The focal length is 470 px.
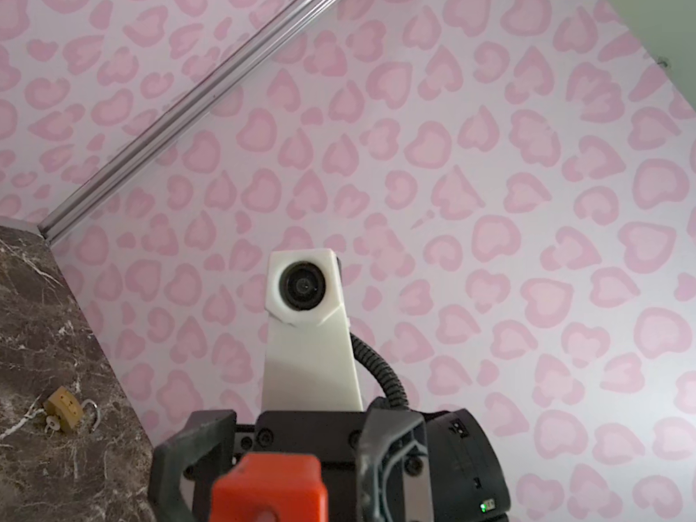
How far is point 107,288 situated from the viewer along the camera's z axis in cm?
80.2

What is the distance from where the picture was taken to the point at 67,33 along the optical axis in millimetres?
537

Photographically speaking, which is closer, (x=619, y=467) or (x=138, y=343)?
(x=619, y=467)

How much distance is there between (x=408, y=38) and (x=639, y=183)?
0.395 m

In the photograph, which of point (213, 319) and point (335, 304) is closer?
point (335, 304)

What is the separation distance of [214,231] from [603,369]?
0.637 meters

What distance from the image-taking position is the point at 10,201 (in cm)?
68.2

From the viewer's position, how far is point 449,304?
0.775 meters

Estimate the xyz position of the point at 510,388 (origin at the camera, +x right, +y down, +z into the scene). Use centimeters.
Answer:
(23.8, 18.4, 76.0)

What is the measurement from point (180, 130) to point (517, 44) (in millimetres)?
553

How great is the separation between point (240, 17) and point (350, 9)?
0.186 m

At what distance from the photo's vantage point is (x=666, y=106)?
2.543ft

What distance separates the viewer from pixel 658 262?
0.764 m

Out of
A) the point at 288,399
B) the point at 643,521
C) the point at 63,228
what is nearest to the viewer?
the point at 288,399

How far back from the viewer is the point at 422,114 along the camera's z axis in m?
0.793

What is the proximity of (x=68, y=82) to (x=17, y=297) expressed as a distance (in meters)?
0.289

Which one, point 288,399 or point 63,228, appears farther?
point 63,228

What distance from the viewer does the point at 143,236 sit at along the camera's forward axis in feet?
2.644

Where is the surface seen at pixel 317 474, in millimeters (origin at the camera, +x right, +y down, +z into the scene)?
(-7, 39, 89)

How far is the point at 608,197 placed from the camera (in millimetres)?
774

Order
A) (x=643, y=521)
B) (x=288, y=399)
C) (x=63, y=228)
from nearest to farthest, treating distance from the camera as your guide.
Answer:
(x=288, y=399), (x=643, y=521), (x=63, y=228)

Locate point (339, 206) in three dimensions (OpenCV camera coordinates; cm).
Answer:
(-2.2, -8.2, 79.3)

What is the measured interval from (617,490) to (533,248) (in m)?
0.346
